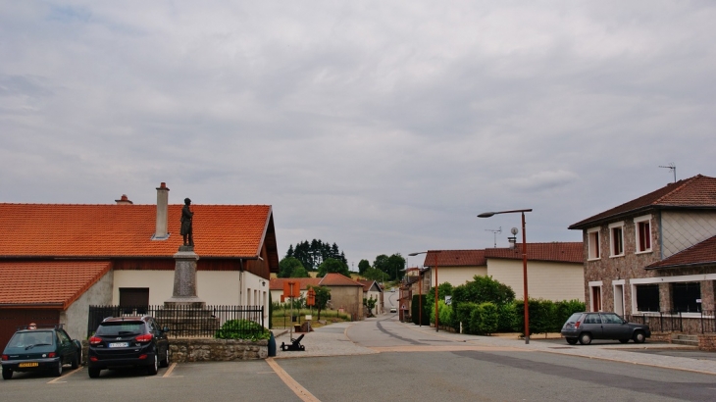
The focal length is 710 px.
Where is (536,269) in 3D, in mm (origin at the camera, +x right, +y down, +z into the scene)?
(15956, 6110, 63500)

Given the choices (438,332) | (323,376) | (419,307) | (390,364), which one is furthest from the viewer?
(419,307)

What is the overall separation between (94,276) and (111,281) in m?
2.40

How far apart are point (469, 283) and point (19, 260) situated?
3147cm

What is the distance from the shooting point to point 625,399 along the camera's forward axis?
11.7 meters

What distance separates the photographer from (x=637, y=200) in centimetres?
3772

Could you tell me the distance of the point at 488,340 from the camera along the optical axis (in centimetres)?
3525

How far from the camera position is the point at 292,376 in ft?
55.3

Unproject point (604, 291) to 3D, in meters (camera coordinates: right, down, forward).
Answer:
(13.24, 4.87, 38.03)

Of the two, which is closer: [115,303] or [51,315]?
[51,315]

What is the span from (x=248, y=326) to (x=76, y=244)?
14.2m

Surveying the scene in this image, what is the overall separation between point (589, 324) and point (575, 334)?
0.78 m

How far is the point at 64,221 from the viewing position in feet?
118

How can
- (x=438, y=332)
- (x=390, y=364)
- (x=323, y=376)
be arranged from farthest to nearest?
(x=438, y=332) > (x=390, y=364) > (x=323, y=376)

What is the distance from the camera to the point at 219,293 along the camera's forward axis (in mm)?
32031

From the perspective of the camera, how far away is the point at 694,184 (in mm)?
34562

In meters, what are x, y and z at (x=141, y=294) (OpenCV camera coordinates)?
(-9.92, 4.30, 32.50)

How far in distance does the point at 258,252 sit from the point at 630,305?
724 inches

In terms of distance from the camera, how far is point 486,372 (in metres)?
17.0

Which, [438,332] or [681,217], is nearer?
[681,217]

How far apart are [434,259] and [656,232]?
45.7 metres

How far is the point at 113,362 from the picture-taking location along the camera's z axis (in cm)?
1778

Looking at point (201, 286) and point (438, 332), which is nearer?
point (201, 286)
